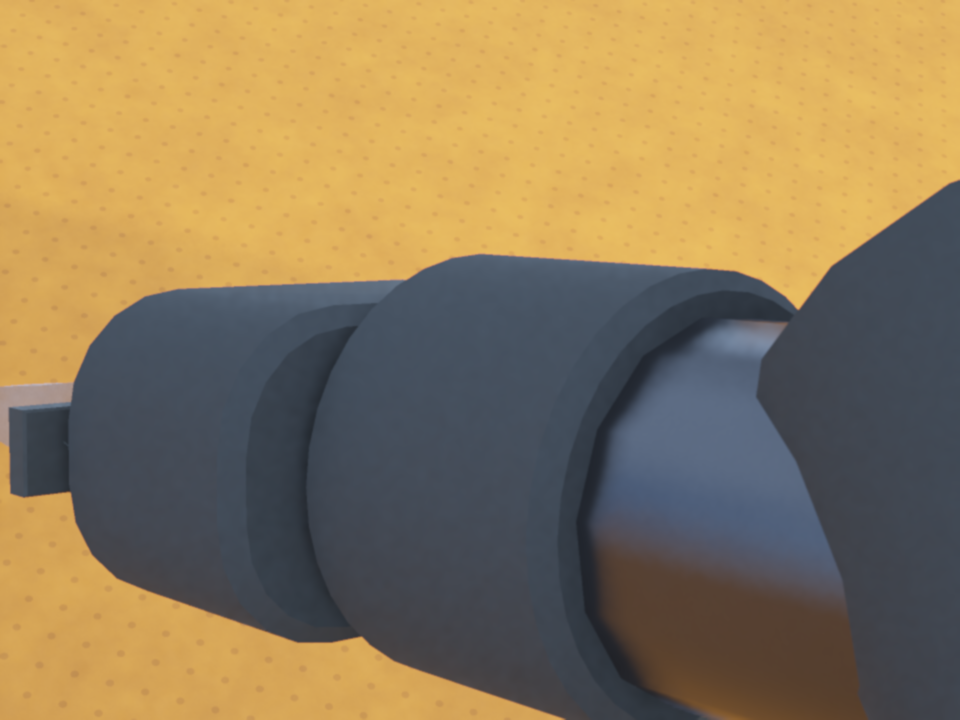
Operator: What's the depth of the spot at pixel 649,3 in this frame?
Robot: 213 centimeters
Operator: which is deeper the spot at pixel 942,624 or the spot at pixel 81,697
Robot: the spot at pixel 81,697
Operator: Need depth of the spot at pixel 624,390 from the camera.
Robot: 25 centimeters
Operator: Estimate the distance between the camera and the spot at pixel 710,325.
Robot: 26 centimeters
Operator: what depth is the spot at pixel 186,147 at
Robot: 182 centimeters
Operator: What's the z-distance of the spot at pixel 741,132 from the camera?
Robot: 200 centimeters
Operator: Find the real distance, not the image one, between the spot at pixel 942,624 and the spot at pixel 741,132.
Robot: 184 centimeters
